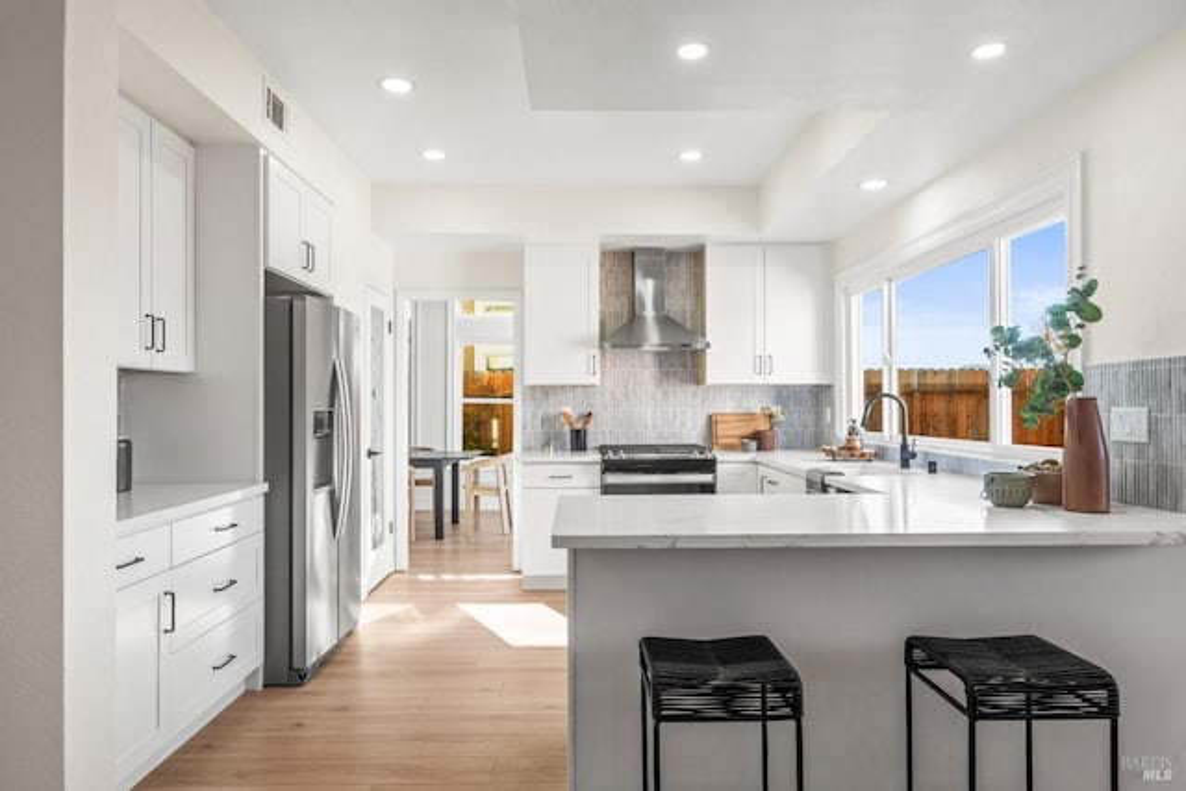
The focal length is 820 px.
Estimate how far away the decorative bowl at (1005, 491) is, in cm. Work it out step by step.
Endpoints: (982, 489), (1034, 489)
Real size ≈ 15.1 cm
Size in the image = 1034 - 982 = 52 px
Distance = focal length · real size / size in the image = 820 · 15.1 / 52 = 238.1 cm
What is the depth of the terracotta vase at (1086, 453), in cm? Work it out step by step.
Endpoints: (1086, 394), (1086, 512)
Real size ≈ 32.8 cm
Size in the image = 512 - 394 = 118 px
Distance = focal length · real size / size in the image = 820 · 32.8 / 118 = 227.9 cm
